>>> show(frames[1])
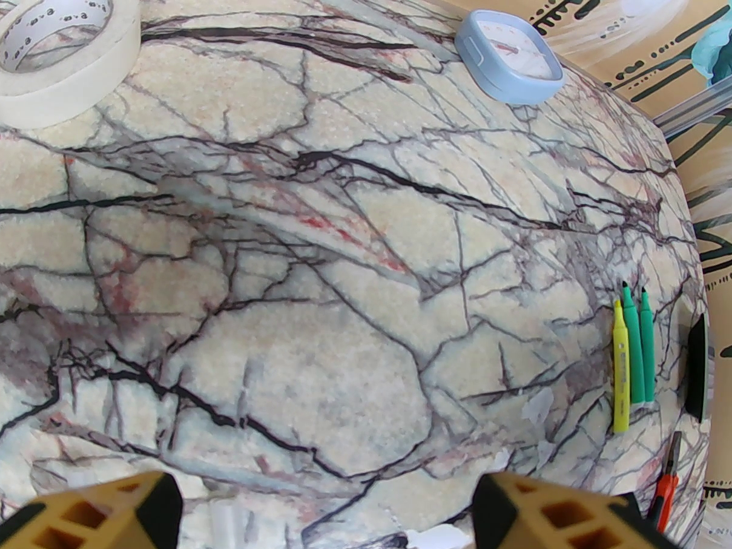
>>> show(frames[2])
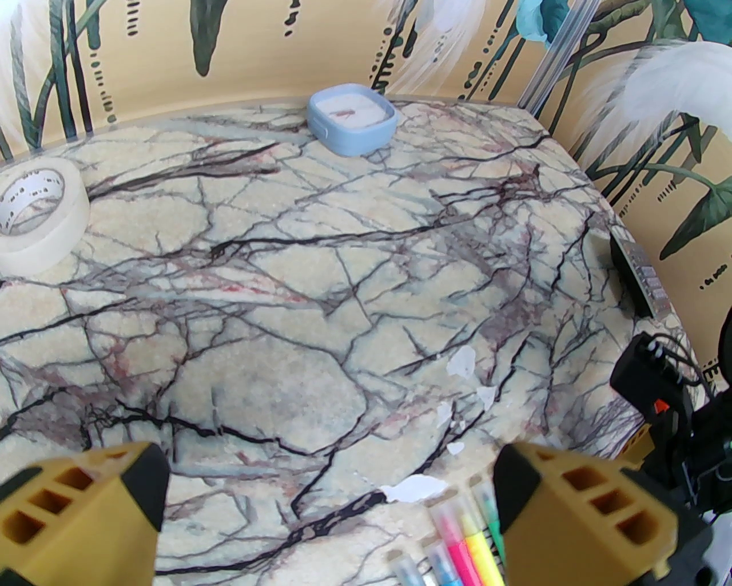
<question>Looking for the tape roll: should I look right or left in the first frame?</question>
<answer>left</answer>
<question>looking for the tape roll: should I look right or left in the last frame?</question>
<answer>left</answer>
